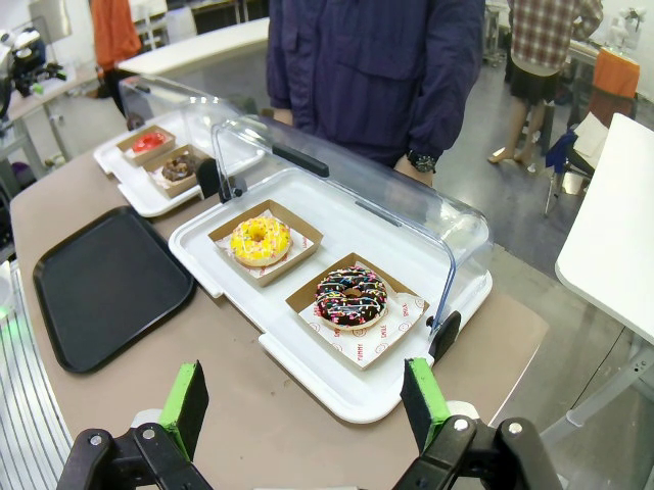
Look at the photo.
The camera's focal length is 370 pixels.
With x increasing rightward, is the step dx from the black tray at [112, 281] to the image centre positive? yes
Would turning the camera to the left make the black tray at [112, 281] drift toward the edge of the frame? no
